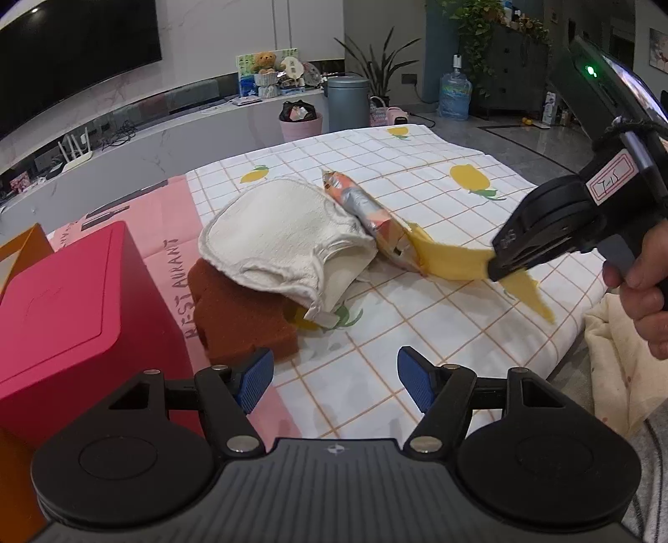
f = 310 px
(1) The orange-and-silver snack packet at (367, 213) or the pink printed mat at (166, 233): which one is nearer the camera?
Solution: From the camera's viewpoint, the closer of the orange-and-silver snack packet at (367, 213) and the pink printed mat at (166, 233) is the orange-and-silver snack packet.
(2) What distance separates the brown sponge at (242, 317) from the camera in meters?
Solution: Measured from the camera, the brown sponge at (242, 317) is 0.209 m away.
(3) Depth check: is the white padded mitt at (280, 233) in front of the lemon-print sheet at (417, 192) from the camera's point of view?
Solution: Yes.
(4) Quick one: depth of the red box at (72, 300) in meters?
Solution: The depth of the red box at (72, 300) is 0.113 m.
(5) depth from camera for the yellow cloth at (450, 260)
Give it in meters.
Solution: The camera is separated from the yellow cloth at (450, 260) by 0.254 m.
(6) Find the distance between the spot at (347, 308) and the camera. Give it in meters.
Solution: The z-distance from the camera to the spot at (347, 308) is 0.259 m.
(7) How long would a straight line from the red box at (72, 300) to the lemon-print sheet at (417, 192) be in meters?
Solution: The straight-line distance between the red box at (72, 300) and the lemon-print sheet at (417, 192) is 0.399 m.
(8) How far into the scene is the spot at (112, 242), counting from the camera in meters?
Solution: The photo places the spot at (112, 242) at a depth of 0.149 m.
